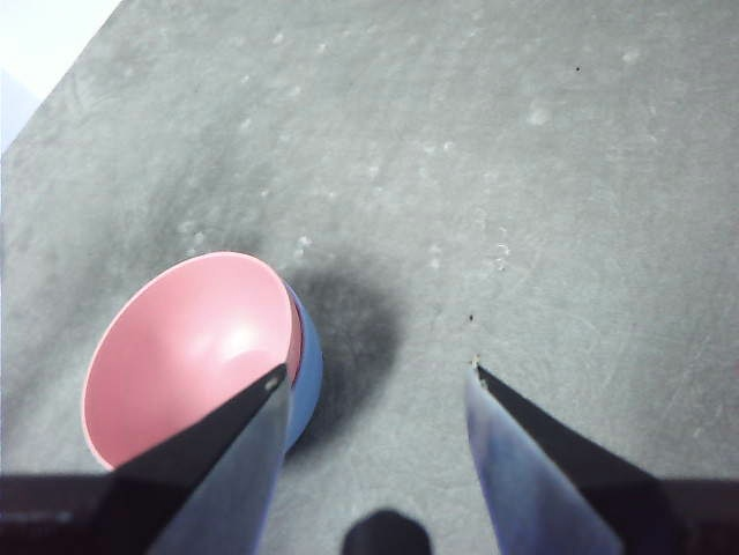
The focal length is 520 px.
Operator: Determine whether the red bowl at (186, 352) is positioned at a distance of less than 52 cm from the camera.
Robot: yep
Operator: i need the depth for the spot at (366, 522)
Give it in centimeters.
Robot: 33 cm
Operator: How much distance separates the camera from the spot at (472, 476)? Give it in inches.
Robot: 12 in
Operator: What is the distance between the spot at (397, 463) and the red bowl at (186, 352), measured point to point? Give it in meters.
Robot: 0.18 m
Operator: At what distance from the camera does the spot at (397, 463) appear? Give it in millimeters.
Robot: 335 mm
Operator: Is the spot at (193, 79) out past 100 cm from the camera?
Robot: nope
